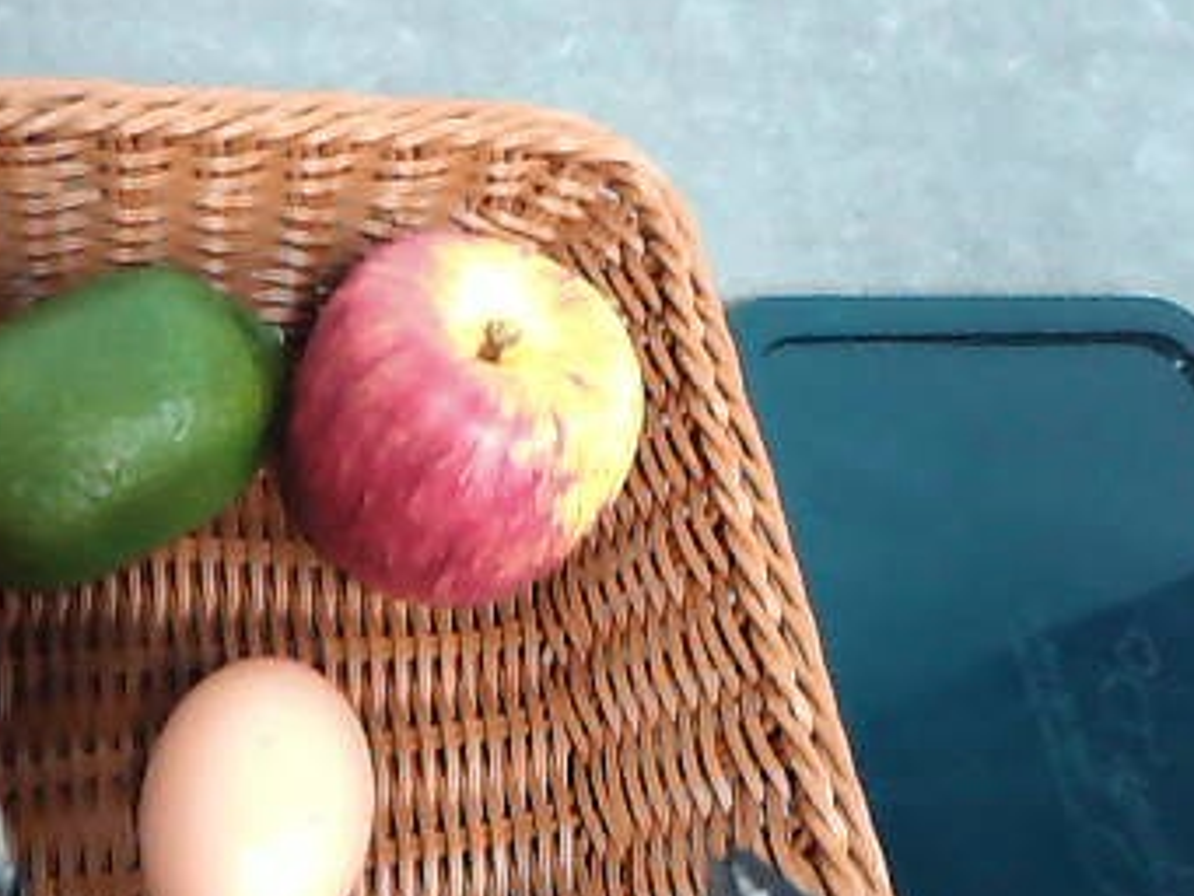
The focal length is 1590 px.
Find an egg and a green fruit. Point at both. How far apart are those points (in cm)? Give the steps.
Egg: at (260, 771), depth ≈ 28.8 cm
Green fruit: at (75, 439), depth ≈ 29.1 cm
Difference across the image ≈ 7.0 cm
Depth difference = 29.1 - 28.8 = 0.3 cm
Total distance = sqrt(difference across the image^2 + depth difference^2) = sqrt(7.0^2 + 0.3^2) = 7.0 cm
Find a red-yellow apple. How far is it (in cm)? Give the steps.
Pixel: (463, 411)
Edges: (377, 586), (542, 258)
Span in pixels = sqrt((542 - 377)^2 + (586 - 258)^2) = 367 px
True span ≈ 7.5 cm
Depth = focal length * true span / span in pixels = 1590 * 7.5 / 367 = 32.5 cm
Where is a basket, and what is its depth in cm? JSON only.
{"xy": [611, 726], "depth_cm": 33.9}
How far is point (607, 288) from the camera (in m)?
0.359
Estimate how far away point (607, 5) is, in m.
0.465
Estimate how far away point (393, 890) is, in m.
0.326
